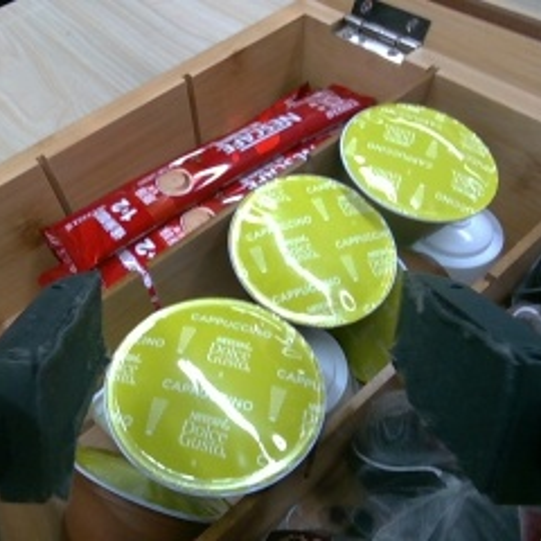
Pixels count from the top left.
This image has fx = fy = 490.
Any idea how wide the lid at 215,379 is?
Width-wise, the lid at 215,379 comes in at 51 millimeters.
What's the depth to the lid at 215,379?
The distance from the camera to the lid at 215,379 is 117 millimeters.
